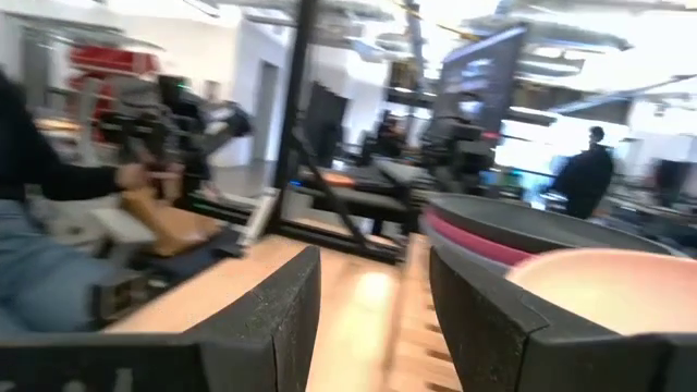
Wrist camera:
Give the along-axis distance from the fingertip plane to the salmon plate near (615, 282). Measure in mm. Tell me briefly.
About 77 millimetres.
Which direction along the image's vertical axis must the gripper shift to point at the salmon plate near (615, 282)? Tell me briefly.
Should be down.
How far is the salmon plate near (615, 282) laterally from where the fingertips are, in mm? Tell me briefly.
146 millimetres right, roughly.
